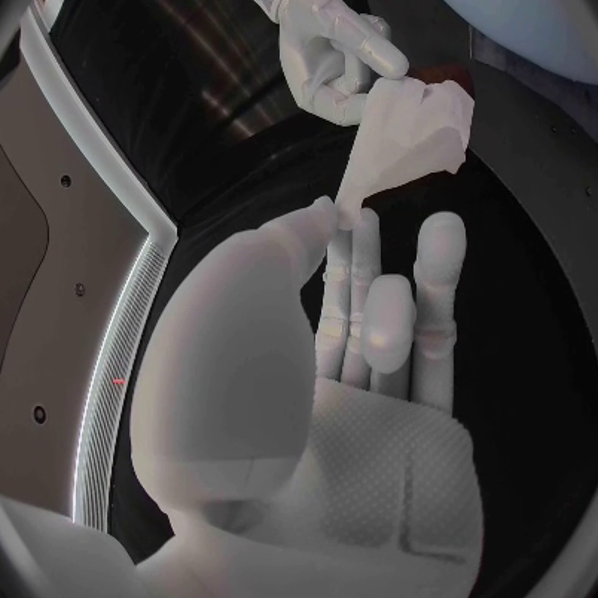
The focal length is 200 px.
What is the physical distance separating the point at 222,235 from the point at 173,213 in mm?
693

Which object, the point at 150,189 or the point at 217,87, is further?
the point at 150,189

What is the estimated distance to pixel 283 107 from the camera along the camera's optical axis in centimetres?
88.7

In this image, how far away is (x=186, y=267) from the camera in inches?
43.98

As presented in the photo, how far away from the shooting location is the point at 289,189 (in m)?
0.89

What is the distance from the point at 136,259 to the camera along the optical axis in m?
1.07

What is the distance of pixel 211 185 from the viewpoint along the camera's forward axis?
1189 millimetres

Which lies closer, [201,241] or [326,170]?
[326,170]

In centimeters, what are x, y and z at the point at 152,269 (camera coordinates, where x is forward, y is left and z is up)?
(118.9, 102.9, 15.4)

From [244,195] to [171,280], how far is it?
651 mm

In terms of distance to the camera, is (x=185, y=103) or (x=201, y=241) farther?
(x=201, y=241)

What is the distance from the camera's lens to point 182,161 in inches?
40.24

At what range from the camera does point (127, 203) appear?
37.73 inches

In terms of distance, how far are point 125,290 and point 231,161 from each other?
0.94 meters

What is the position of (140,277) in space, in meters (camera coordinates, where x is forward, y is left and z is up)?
(1.099, 1.060, 0.105)

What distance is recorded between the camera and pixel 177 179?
1.12 metres

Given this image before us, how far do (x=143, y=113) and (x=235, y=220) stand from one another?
77.6cm

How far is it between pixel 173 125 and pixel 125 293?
86.8cm

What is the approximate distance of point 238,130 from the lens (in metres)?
0.94

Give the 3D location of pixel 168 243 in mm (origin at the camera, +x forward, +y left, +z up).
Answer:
(1316, 987, 331)

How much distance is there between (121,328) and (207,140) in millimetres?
1050
